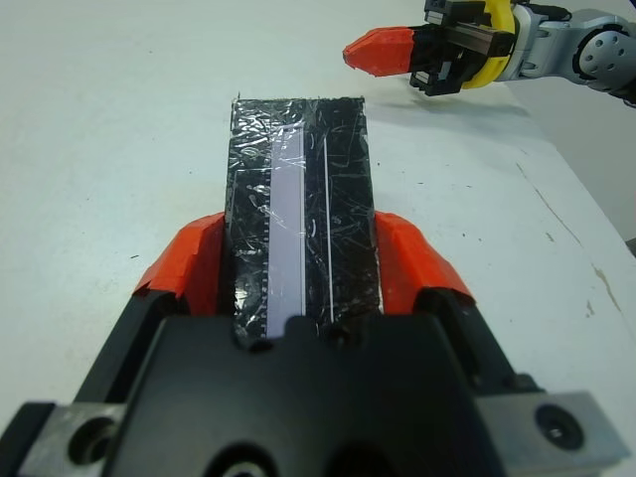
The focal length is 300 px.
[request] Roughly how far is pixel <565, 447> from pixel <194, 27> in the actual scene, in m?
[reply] Approximately 0.411 meters.
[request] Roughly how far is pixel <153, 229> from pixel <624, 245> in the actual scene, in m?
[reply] Approximately 0.300 meters.
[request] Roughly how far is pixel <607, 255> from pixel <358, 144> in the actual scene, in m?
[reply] Approximately 0.191 meters.
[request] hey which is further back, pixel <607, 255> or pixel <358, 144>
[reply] Pixel <607, 255>.
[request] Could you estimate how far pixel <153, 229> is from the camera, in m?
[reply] Approximately 0.155 meters.
